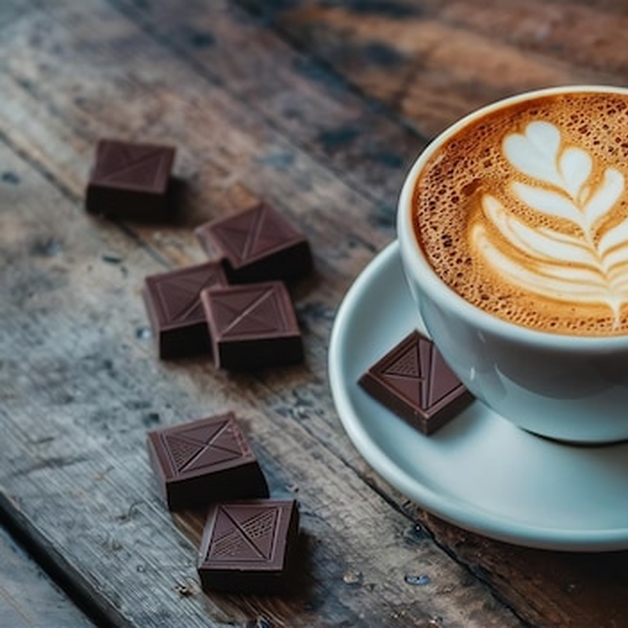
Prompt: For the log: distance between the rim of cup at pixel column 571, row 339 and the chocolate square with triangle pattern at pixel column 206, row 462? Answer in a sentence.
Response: My estimate is 118 millimetres.

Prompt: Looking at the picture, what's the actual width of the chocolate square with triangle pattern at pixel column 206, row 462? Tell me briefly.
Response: Just about 25 millimetres.

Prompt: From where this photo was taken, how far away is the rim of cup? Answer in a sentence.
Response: The rim of cup sits about 552 millimetres away.

